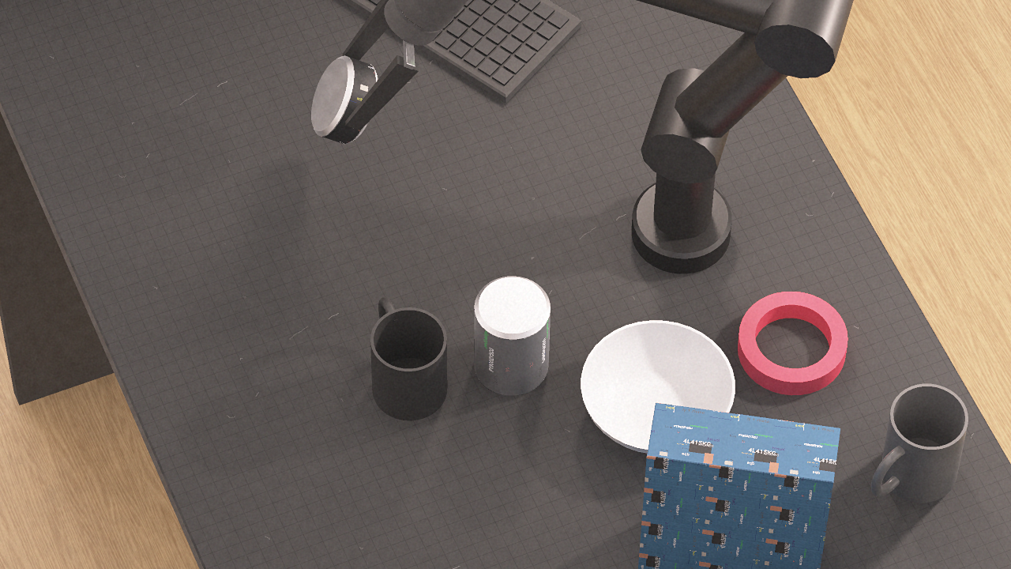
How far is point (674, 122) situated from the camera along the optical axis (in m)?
3.690

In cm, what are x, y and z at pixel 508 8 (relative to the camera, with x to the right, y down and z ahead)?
(0.3, -29.1, 403.0)

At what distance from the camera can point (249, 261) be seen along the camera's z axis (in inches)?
152.21

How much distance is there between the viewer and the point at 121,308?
3.832m

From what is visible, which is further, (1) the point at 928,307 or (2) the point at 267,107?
(1) the point at 928,307

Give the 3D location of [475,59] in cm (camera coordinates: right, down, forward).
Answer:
(-3.2, -23.5, 399.1)

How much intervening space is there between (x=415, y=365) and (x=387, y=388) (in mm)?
76

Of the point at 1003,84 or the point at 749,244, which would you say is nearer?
the point at 749,244

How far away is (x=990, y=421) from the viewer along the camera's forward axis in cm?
470.9

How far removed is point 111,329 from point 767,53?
29.20 inches

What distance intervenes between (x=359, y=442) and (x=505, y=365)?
0.536ft

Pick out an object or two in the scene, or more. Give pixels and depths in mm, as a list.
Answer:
- can (340, 98): 3822 mm
- box (735, 491): 3519 mm

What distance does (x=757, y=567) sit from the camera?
3626mm

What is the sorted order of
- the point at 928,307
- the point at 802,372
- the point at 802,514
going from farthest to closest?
the point at 928,307 → the point at 802,372 → the point at 802,514

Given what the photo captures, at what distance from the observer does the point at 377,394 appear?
12.317ft

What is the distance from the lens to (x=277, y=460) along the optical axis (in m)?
3.734

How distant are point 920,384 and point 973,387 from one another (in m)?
1.079

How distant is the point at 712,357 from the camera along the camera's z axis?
12.372 feet
